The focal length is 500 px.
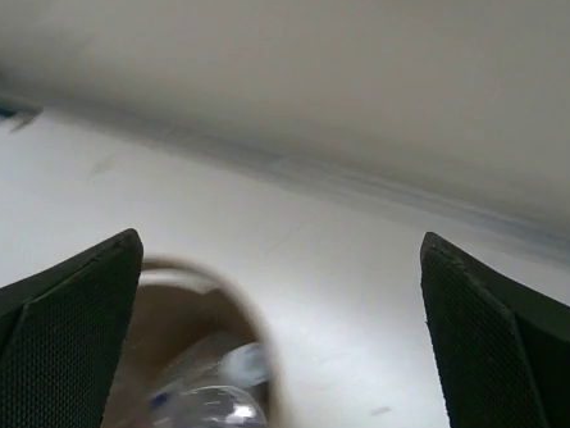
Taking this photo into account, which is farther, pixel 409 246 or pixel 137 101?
pixel 137 101

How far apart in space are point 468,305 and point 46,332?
3.33 inches

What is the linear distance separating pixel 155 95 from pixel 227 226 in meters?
0.20

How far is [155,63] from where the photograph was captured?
597mm

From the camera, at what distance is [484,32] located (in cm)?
39.3

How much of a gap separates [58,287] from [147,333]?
311 mm

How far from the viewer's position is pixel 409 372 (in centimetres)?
53.4

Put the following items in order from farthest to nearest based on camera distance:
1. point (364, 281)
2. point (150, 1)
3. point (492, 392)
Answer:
point (364, 281) > point (150, 1) > point (492, 392)

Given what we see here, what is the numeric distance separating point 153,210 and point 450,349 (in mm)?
581

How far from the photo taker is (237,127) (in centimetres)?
65.2

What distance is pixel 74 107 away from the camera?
29.62 inches

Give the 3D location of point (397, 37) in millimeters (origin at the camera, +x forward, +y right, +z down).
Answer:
(431, 99, -155)

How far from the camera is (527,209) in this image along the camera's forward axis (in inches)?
22.82

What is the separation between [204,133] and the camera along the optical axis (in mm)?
694

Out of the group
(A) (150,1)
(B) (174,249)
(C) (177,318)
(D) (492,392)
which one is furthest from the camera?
(B) (174,249)

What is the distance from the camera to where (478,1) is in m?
0.37

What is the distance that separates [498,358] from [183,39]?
1.702ft

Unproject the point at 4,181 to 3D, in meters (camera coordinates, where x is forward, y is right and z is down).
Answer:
(0.706, -0.392, -0.046)

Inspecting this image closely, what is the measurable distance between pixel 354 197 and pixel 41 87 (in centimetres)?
50.1

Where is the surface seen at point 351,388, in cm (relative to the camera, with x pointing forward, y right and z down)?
(53.2, 7.0, 18.3)

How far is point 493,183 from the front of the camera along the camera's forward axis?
55.8cm

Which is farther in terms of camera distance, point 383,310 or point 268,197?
point 268,197
